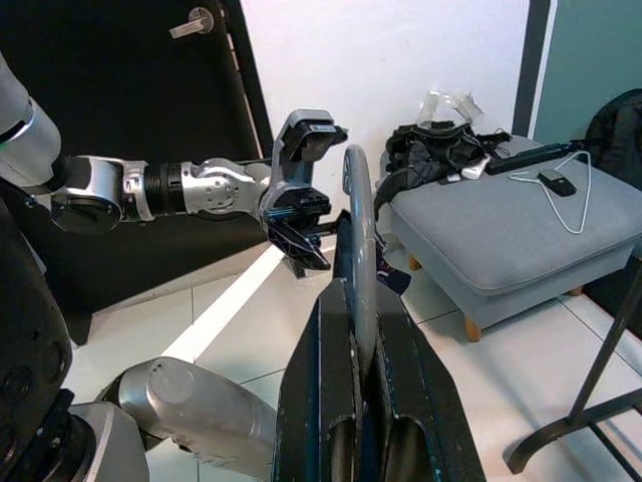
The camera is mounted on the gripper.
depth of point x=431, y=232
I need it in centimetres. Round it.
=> Approx. 102 centimetres.
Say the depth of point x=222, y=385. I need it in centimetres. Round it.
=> Approx. 46 centimetres.
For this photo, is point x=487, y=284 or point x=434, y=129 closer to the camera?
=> Point x=487, y=284.
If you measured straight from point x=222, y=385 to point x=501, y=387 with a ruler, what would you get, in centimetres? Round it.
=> Approx. 82 centimetres.
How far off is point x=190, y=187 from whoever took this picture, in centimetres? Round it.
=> Approx. 42 centimetres.
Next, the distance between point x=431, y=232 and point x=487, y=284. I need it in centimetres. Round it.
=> Approx. 19 centimetres.
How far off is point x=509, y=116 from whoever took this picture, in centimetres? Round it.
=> Approx. 130 centimetres.
